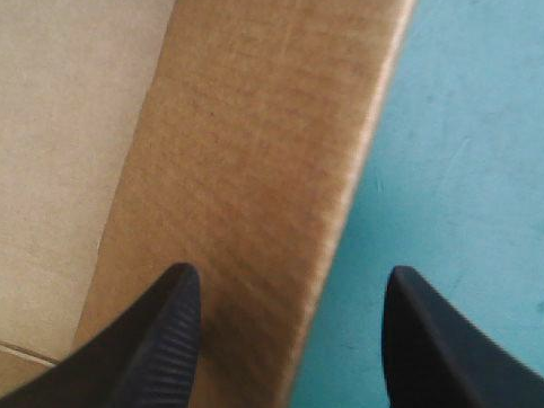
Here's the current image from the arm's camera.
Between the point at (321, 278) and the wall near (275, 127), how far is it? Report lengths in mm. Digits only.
37
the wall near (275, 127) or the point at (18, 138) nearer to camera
wall near (275, 127)
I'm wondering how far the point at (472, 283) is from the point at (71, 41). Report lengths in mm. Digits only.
175
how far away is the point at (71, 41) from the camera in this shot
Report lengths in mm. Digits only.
210
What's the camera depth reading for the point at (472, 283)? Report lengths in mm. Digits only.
208
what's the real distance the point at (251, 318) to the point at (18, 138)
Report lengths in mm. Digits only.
142
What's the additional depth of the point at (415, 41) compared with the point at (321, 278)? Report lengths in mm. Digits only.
98
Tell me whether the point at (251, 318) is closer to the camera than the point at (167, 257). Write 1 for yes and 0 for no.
1
